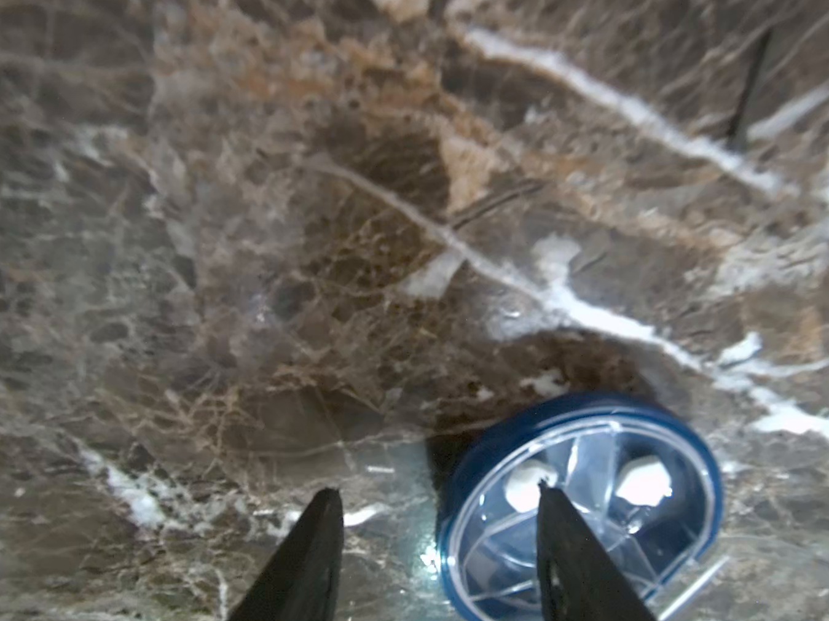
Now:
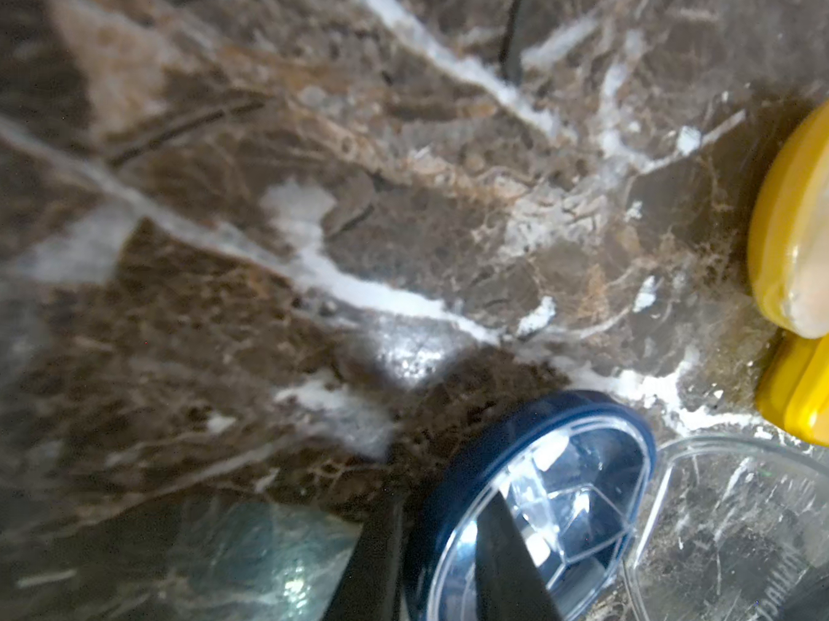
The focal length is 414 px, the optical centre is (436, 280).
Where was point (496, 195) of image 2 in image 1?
[711, 243]
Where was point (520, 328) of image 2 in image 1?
[722, 358]
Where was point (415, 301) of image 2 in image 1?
[630, 325]
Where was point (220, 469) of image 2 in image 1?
[480, 425]
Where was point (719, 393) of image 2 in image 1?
out of view
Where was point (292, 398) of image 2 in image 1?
[530, 385]
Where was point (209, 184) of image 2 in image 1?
[503, 239]
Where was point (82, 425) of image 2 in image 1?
[413, 381]
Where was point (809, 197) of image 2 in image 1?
out of view
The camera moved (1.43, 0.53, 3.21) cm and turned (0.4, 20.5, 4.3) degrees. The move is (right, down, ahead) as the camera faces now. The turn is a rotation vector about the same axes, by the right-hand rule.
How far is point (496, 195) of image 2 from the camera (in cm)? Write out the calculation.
In image 1: (711, 243)
Lens distortion: small
With the camera's turn undone = (711, 243) rotated by (-0.4, -20.5, -4.3) degrees = (530, 239)
Parallax in y = 239 - 195 = 44 px
Pixels from centre = 239 - 280 = -41 px
Depth = (focal length · move down - pixels from centre · move ahead) / parallax = (414 · 0.53 - (-41) · 3.21) / 44 = (219.42 - (-131.61)) / 44 = 351.03 / 44 = 8.0 cm
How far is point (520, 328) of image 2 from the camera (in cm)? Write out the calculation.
In image 1: (722, 358)
Lens distortion: small
With the camera's turn undone = (722, 358) rotated by (-0.4, -20.5, -4.3) degrees = (545, 335)
Parallax in x = 545 - 520 = 25 px
Pixels from centre = 545 - 436 = 109 px
Depth = (focal length · move right - pixels from centre · move ahead) / parallax = (414 · 1.43 - 109 · 3.21) / 25 = (592.02 - 349.89) / 25 = 242.13 / 25 = 9.7 cm
